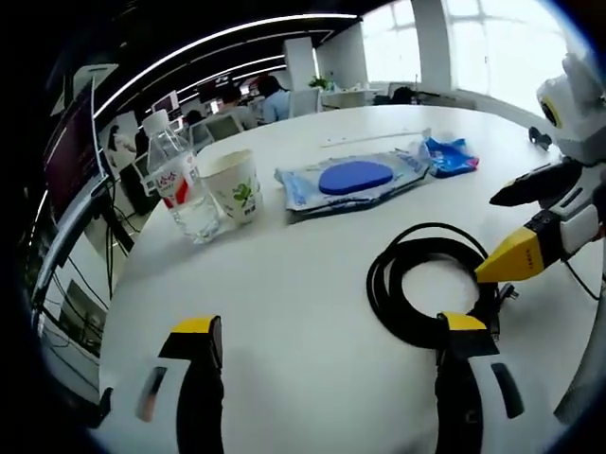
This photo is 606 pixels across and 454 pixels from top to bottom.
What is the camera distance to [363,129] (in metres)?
0.522

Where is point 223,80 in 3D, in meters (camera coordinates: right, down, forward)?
(-1.508, -2.328, 2.112)

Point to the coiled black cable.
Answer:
(426, 284)

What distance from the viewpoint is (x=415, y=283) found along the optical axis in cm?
15.1

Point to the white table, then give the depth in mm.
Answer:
[284,312], 150 mm

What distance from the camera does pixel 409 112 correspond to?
0.727 meters

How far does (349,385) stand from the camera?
0.333 feet

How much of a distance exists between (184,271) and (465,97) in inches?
122.05

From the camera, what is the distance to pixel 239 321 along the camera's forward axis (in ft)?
0.482

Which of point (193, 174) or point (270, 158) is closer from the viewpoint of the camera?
point (193, 174)

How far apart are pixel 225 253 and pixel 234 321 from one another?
91mm

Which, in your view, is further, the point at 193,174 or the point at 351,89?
the point at 351,89

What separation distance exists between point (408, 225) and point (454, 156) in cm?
22.4

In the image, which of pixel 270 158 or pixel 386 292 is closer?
pixel 386 292

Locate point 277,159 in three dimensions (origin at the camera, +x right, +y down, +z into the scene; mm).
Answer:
(-98, -163, 412)

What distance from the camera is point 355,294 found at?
154mm

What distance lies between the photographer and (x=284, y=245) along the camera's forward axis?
20.8 centimetres

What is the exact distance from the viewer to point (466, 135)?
1.473ft

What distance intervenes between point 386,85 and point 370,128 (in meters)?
3.853
